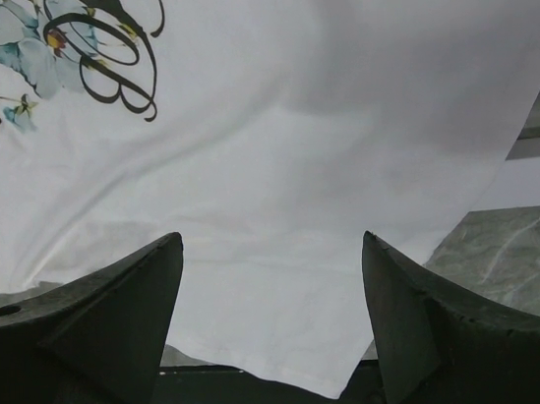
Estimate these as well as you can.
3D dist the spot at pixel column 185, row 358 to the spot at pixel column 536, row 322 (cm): 33.2
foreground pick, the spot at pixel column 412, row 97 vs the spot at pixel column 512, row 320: spot at pixel column 512, row 320
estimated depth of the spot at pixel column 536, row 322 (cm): 6.5
